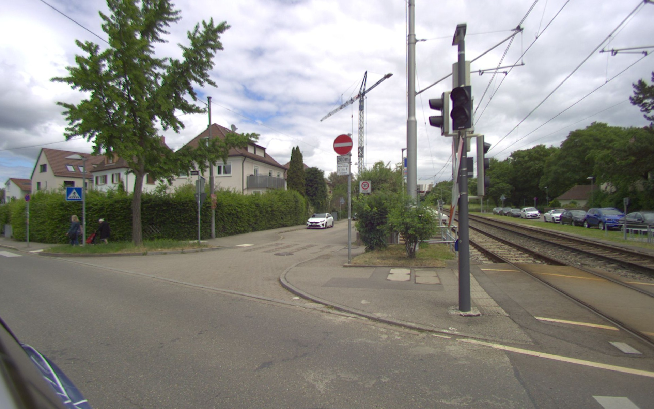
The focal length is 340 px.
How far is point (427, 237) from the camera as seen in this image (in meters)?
9.04

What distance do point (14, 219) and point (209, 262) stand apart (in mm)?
22435

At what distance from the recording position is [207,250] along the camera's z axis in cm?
1512

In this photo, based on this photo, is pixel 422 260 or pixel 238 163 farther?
pixel 238 163

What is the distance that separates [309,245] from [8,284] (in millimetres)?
12068

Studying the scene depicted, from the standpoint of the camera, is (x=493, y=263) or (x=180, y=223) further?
(x=180, y=223)

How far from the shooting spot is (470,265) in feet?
28.5

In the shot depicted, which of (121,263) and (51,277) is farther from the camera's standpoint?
(121,263)

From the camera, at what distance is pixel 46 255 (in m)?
14.6

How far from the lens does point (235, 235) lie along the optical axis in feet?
74.6

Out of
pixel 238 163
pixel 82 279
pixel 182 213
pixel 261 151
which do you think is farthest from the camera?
pixel 261 151

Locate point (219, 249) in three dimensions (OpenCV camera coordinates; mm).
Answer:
(-4685, 2036, 15522)

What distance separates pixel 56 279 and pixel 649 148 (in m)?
49.7

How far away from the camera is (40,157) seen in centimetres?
5816

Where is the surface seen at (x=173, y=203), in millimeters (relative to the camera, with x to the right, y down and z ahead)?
(-8073, 14, 18451)

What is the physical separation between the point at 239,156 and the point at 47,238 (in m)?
17.9

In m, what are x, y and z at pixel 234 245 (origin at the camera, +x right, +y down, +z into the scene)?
(-4.48, 2.08, 17.33)

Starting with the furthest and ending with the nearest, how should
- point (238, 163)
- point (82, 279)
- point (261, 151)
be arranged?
point (261, 151)
point (238, 163)
point (82, 279)

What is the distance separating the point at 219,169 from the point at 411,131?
3121cm

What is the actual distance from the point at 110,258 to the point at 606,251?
18.7m

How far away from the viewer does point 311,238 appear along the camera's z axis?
22167 mm

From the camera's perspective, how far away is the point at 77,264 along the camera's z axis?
11490mm

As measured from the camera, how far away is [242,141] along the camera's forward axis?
17703mm
